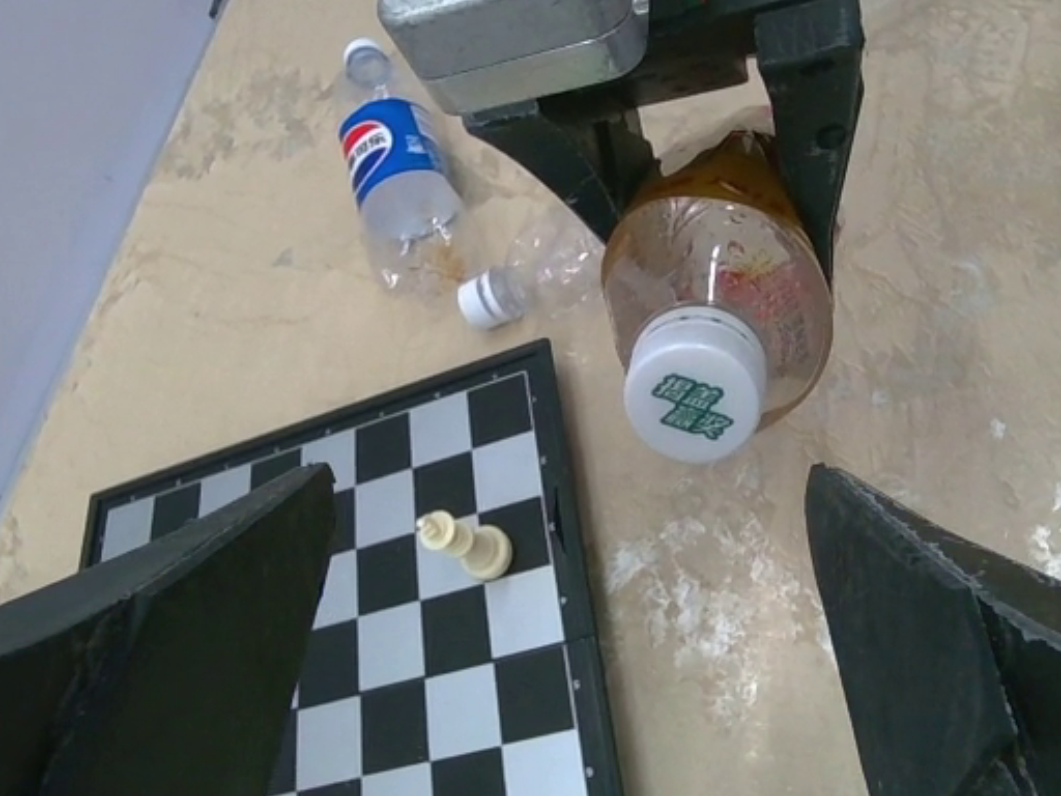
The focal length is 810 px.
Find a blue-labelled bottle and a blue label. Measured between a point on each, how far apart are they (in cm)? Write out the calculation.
Blue-labelled bottle: at (413, 210), depth ~ 47.9 cm
Blue label: at (388, 141), depth ~ 50.0 cm
Gap in the image plane ~ 5.1 cm
Depth gap = 50.0 - 47.9 = 2.1 cm
Distance = sqrt(gap in the image plane**2 + depth gap**2) = sqrt(5.1**2 + 2.1**2) = 5.5 cm
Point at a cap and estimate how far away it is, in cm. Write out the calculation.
Location: (697, 372)
Edges: (695, 307), (695, 461)
Size in pixels = 461 - 307 = 154 px
Actual size ~ 3.3 cm
Depth = focal length * actual size / size in pixels = 810 * 3.3 / 154 = 17.4 cm
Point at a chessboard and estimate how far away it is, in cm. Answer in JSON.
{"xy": [448, 722], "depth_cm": 36.3}
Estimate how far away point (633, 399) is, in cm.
17.3
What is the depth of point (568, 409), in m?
0.437
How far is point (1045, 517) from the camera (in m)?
0.338
